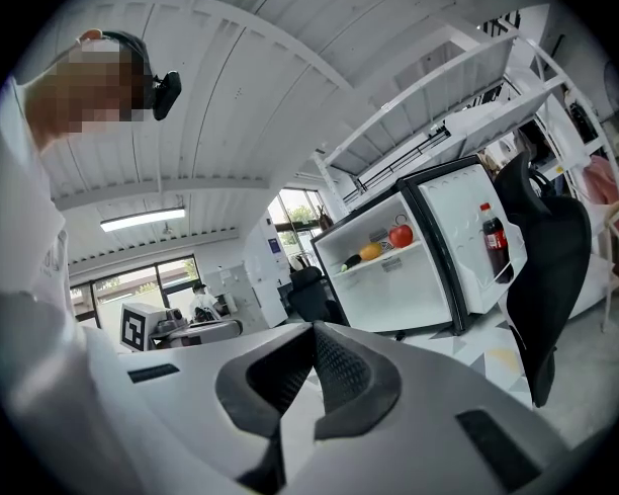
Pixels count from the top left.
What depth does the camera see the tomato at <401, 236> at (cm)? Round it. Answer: around 44 cm
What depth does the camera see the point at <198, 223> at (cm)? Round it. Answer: around 279 cm
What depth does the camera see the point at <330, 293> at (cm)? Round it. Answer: around 143 cm
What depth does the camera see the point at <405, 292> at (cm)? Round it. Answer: around 59 cm
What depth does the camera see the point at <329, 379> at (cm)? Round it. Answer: around 8 cm
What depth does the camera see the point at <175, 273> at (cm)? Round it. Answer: around 279 cm
